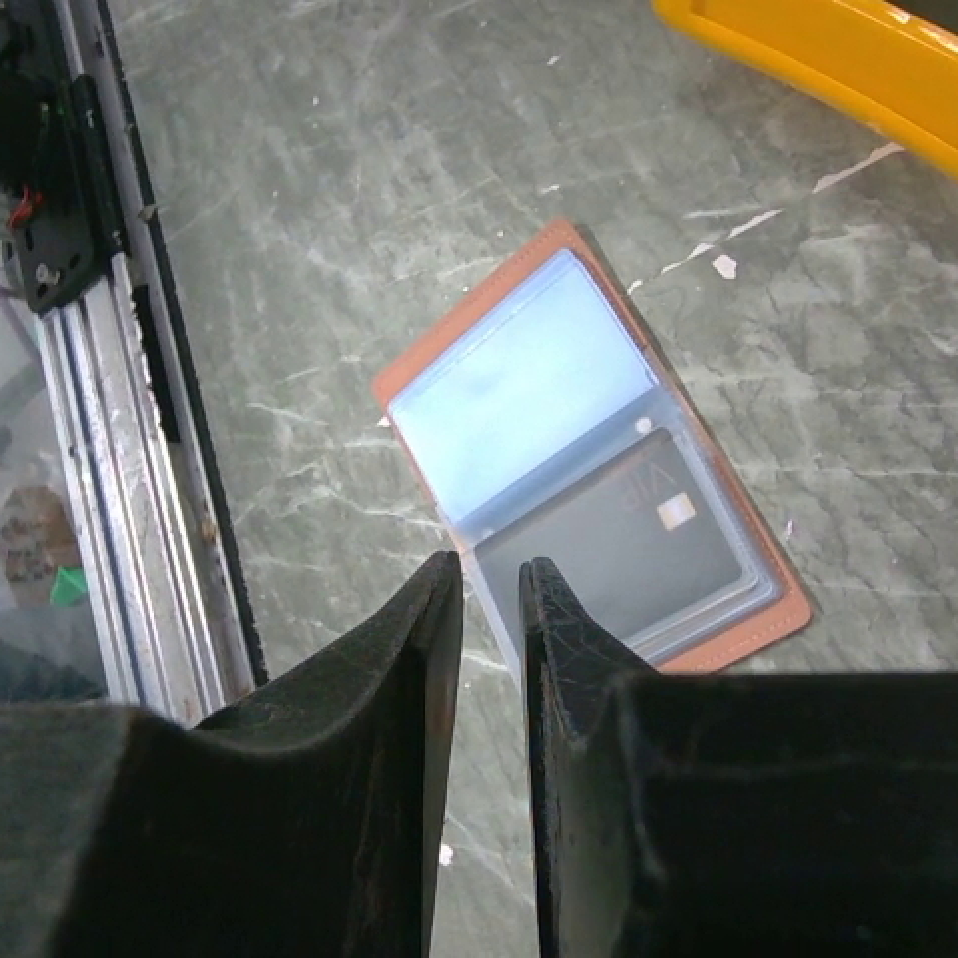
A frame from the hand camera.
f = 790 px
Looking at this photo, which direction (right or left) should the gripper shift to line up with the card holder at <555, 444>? Right.
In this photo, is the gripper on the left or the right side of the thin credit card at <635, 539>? Left.
